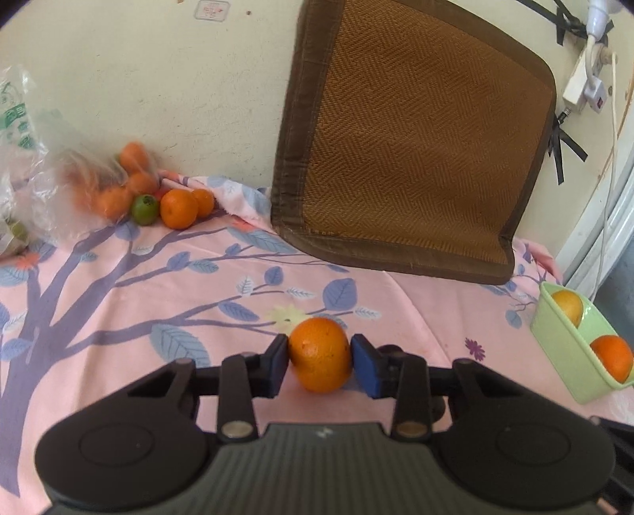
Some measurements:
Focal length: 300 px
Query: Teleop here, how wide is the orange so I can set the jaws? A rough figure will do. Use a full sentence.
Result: A grasp on the orange requires a jaw opening of about 1 inch.
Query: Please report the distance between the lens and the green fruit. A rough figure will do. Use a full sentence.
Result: The green fruit is at a depth of 9 inches.
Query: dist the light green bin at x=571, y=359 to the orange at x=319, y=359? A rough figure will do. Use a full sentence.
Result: A straight line from the light green bin to the orange would be 11 inches long.
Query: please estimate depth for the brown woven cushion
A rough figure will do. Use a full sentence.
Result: In camera coordinates, the brown woven cushion has a depth of 12 inches.
